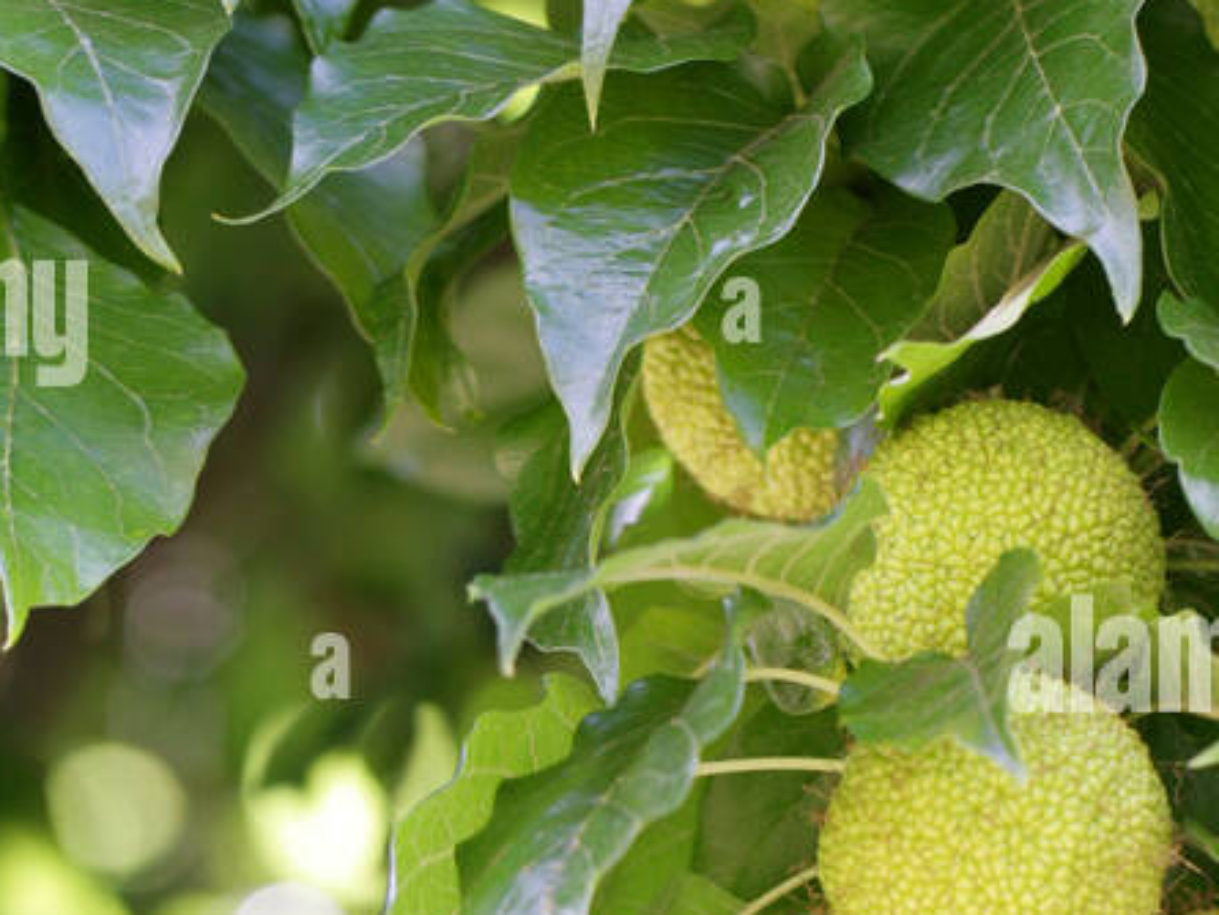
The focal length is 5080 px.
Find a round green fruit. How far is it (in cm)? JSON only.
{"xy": [1001, 864], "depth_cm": 37.2}
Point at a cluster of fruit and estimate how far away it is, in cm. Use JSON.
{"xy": [987, 836], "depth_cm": 37.1}
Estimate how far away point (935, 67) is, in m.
0.41
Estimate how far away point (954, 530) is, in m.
0.39
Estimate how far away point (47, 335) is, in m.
0.40
